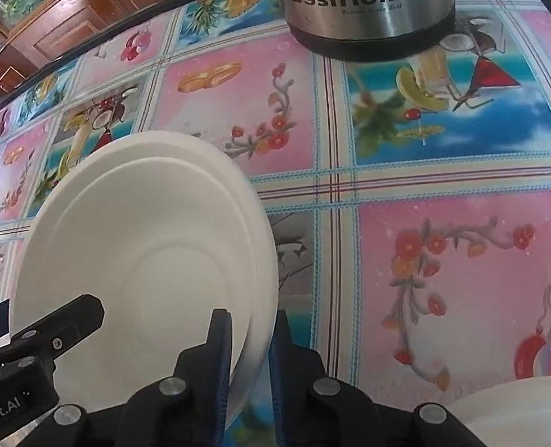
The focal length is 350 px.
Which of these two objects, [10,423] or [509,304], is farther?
[509,304]

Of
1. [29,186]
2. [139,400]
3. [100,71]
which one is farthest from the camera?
[100,71]

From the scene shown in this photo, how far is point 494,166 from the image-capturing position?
0.15 metres

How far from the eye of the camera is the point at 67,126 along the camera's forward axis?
0.971ft

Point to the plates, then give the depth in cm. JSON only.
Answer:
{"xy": [151, 254], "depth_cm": 18.1}

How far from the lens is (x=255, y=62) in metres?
0.23

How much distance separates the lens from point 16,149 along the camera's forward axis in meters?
0.34

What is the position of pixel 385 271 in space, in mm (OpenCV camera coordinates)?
(49, 21, 148)

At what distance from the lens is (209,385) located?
0.263 feet

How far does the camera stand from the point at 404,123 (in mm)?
172

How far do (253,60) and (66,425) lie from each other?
9.47 inches

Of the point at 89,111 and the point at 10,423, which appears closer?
the point at 10,423

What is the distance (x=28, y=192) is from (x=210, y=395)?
0.32 metres

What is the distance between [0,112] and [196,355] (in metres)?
0.58

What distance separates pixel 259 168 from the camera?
19.2 centimetres

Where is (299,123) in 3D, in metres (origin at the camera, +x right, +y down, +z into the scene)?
(0.014, -0.058, 0.195)

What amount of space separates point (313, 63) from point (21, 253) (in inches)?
8.39

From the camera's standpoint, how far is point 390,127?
0.571 ft
